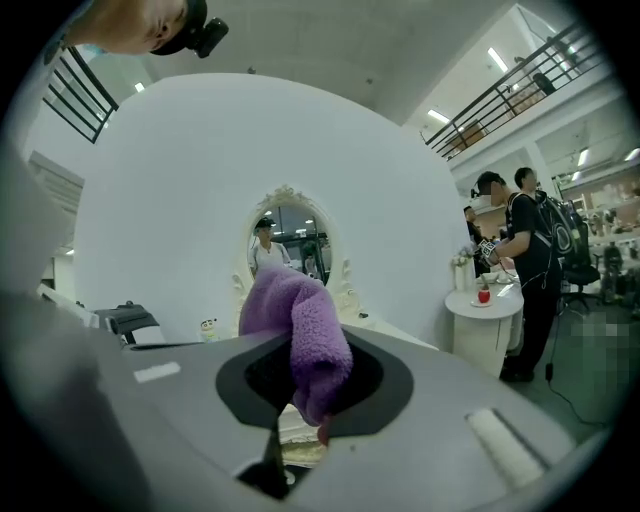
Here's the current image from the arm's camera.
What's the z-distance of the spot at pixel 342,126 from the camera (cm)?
96.4cm, roughly.
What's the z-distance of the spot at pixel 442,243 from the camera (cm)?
106.1cm, roughly.
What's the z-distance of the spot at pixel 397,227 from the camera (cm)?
94.8cm, roughly.
